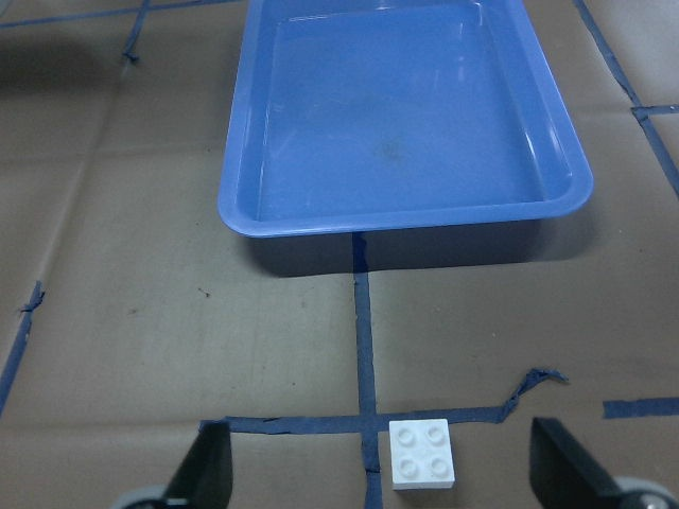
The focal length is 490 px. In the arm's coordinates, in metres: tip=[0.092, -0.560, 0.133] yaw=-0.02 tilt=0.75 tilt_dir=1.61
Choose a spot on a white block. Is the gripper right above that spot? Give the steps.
White block: pixel (420, 442)
Spot straight below the gripper: (382, 505)
Gap right in the image ≈ 0.022 m
Gap up in the image ≈ 0.026 m
Image right, in the arm's axes = (cos(yaw), sin(yaw)) = (cos(-0.02), sin(-0.02)) = (1.000, -0.020)
Image up, in the arm's axes = (-sin(yaw), cos(yaw)) = (0.020, 1.000)
Move = gap right × image right + gap up × image up = 0.022 × (1.000, -0.020) + 0.026 × (0.020, 1.000) = (0.023, 0.026) m
Goal = tip + move = (0.092, -0.560) + (0.023, 0.026) = (0.115, -0.534) m
Length of the move = √(0.023² + 0.026²) = 0.035 m
Lined up (within 0.02 m)? 0.035 ≥ 0.02, so no
